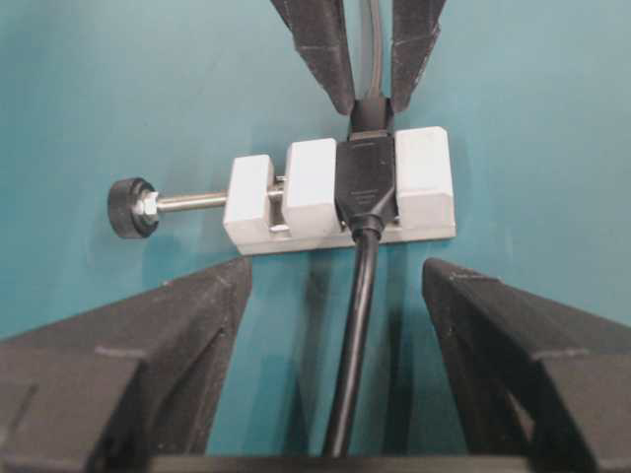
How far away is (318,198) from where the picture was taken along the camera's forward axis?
0.522ft

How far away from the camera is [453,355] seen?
0.14m

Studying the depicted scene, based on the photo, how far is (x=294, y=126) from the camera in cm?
21.3

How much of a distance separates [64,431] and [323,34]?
0.11 meters

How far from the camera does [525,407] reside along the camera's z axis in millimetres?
94

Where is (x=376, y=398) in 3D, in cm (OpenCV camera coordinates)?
(1.8, 4.2, 15.8)

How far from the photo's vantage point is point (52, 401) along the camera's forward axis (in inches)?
3.53

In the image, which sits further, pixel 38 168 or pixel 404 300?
pixel 38 168

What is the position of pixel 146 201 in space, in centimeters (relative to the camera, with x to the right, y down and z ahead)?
(-4.5, -0.9, 17.7)

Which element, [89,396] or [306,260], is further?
[306,260]

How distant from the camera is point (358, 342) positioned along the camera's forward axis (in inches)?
5.51

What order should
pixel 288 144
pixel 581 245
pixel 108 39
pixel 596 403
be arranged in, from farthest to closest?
pixel 108 39 > pixel 288 144 > pixel 581 245 > pixel 596 403

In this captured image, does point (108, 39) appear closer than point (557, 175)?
No

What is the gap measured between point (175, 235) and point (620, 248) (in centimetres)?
13.0

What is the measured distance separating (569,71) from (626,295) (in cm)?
7.9

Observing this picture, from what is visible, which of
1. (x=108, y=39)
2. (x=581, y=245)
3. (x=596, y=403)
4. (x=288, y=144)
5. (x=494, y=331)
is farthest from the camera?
(x=108, y=39)

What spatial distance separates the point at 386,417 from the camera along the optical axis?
15.5 cm

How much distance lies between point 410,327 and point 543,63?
0.10m

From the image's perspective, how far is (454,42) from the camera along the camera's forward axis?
0.713 feet

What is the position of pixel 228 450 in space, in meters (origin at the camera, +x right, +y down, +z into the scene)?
(-0.019, 0.056, 0.160)

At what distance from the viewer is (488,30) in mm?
217

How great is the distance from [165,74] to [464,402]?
6.76 inches

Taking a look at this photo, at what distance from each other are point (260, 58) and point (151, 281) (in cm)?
9.5
